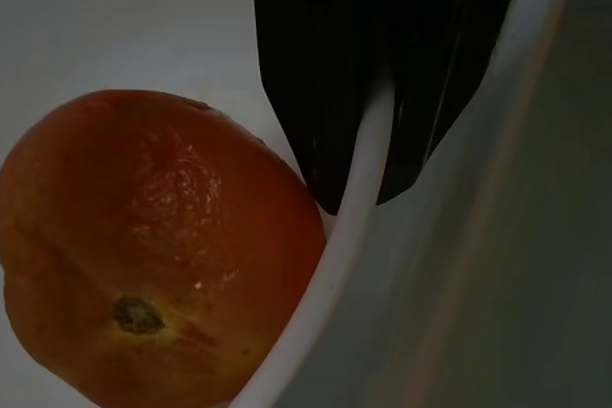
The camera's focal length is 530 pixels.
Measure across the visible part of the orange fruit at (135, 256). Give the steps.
Physical size ≈ 5.8 cm
Endpoints: (52, 372), (233, 123)
Size in pixels = √((233 − 52)² + (372 − 123)²) = 308 px
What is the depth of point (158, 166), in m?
0.090
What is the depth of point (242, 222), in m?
0.090
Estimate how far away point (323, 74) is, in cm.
6.8
